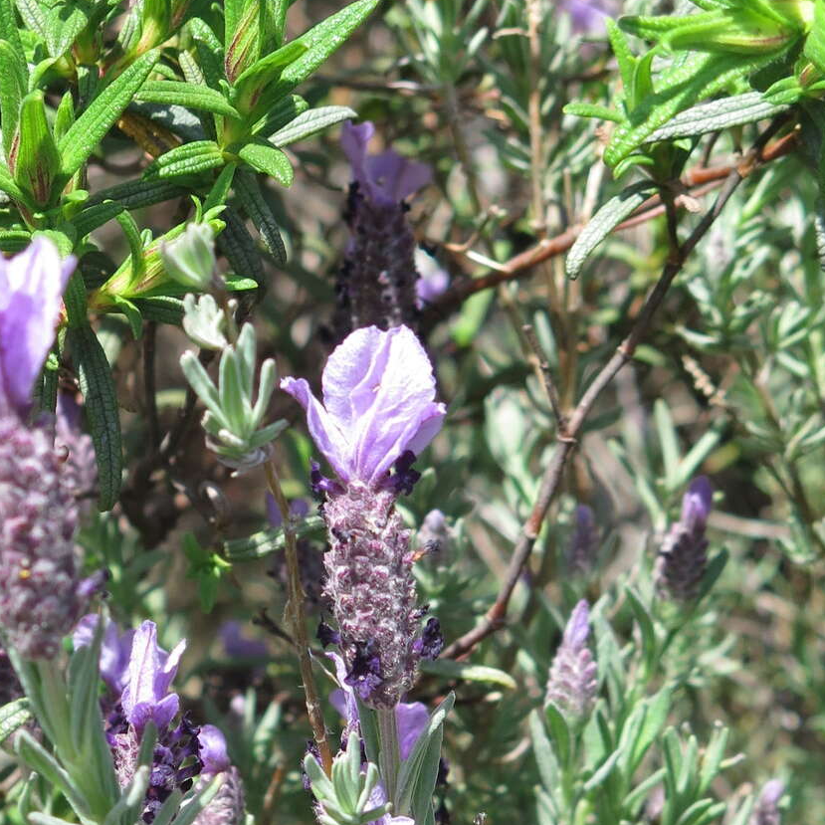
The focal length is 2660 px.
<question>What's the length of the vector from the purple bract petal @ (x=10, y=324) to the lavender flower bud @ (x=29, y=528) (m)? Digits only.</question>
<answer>0.025</answer>
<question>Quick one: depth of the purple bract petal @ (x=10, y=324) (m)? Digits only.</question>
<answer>0.327</answer>
